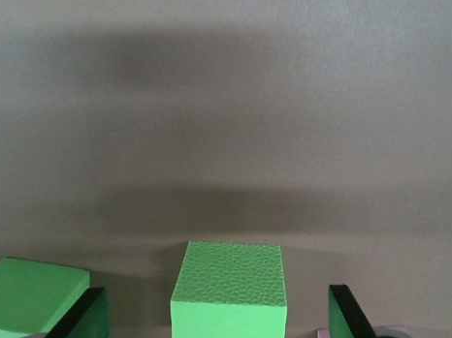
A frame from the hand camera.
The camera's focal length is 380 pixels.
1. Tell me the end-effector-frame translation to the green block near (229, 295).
0.3cm right, 2.1cm down, 3.6cm forward.
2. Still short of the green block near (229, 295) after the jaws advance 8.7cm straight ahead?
No.
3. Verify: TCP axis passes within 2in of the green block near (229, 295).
Yes.
